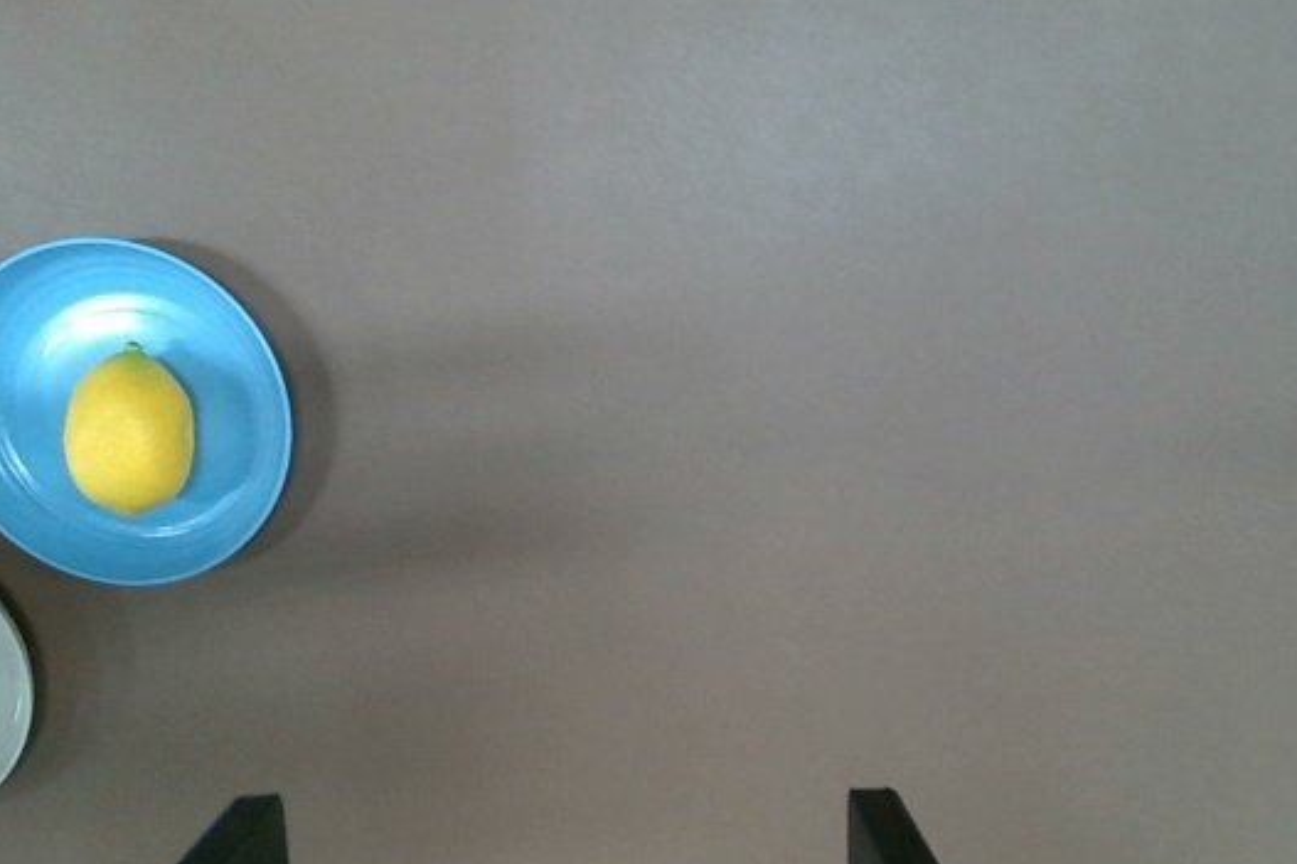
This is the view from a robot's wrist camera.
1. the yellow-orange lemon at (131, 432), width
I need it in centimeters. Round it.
The physical width of the yellow-orange lemon at (131, 432) comes out to 7 cm.
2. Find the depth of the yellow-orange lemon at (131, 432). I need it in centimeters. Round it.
The range from the camera to the yellow-orange lemon at (131, 432) is 49 cm.
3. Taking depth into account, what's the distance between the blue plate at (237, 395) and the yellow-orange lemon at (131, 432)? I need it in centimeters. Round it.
The estimated distance from the yellow-orange lemon at (131, 432) to the blue plate at (237, 395) is 6 cm.
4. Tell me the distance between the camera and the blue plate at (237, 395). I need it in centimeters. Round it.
Looking through the camera, the blue plate at (237, 395) is about 54 cm away.
